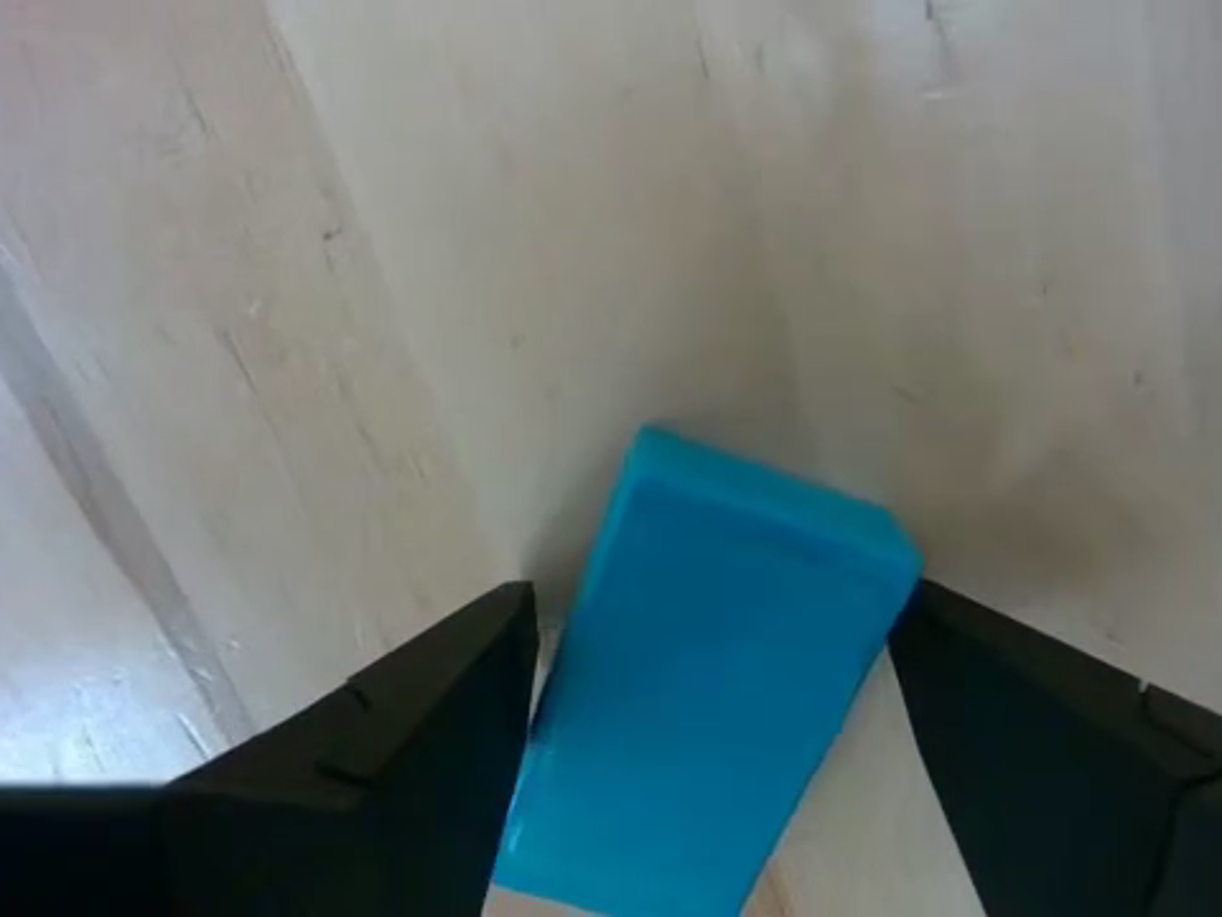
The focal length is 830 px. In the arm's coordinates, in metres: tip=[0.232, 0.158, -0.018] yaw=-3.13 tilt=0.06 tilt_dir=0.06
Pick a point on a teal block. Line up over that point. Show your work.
Teal block: at (703, 673)
Spot straight below the gripper: (722, 610)
Gap right in the picture ≈ -0.003 m
Gap up in the picture ≈ 0.003 m
Picture right, in the arm's axes = (cos(yaw), sin(yaw)) = (cos(-3.13), sin(-3.13)) = (-1.000, -0.012)
Picture up, in the arm's axes = (-sin(yaw), cos(yaw)) = (0.012, -1.000)
Move = gap right × picture right + gap up × picture up = -0.003 × (-1.000, -0.012) + 0.003 × (0.012, -1.000) = (0.003, -0.003) m
Goal = tip + move = (0.232, 0.158) + (0.003, -0.003) = (0.235, 0.155) m
Length of the move = √(0.003² + (-0.003)²) = 0.004 m
Lined up before the move (within 0.02 m)? 0.004 < 0.02, so yes
